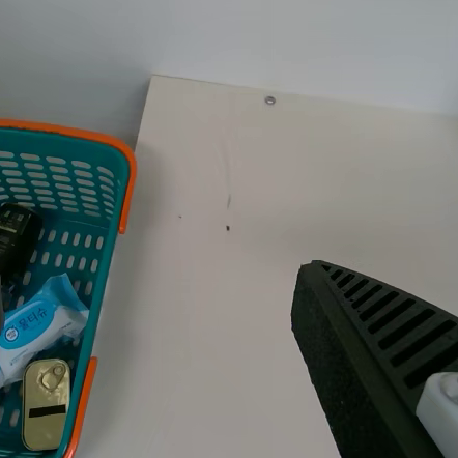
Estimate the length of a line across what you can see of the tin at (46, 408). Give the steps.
Physical span ≈ 10.0 cm
Endpoints: (46, 360), (46, 450)
Apparent span = 450 − 360 = 90 px
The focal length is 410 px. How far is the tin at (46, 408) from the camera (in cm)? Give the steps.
Depth = focal length × physical span ÷ apparent span = 410 × 10.0 ÷ 90 = 45.6 cm
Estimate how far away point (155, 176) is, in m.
0.506
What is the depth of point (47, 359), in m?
0.511
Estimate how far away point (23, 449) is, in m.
0.474
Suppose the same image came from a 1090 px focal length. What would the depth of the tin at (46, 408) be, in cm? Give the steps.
Depth = focal length × physical span ÷ apparent span = 1090 × 10.0 ÷ 90 = 121.1 cm
